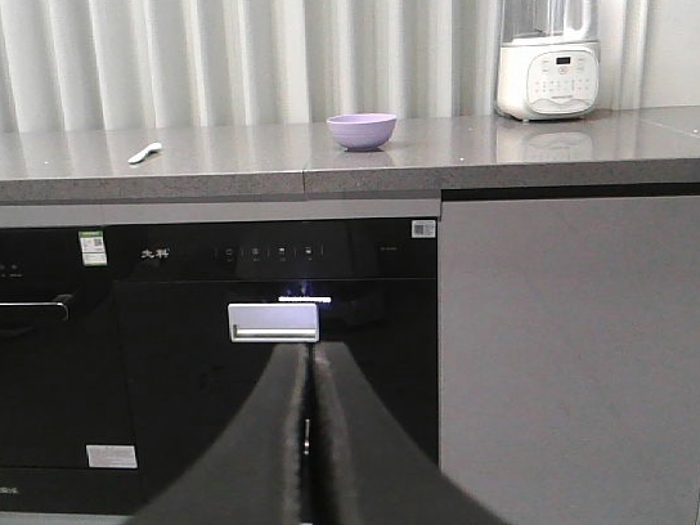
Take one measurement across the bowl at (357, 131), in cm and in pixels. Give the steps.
Actual size ≈ 11.1 cm
Edges: (331, 131), (391, 131)
Apparent size = 391 - 331 = 60 px
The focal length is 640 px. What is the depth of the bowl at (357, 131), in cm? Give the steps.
Distance = focal length × actual size / apparent size = 640 × 11.1 / 60 = 118.4 cm
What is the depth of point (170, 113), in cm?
171.7
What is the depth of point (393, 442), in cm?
8.3
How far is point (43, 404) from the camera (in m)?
1.253
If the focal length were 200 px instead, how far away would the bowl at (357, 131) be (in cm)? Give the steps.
Distance = focal length × actual size / apparent size = 200 × 11.1 / 60 = 37.0 cm
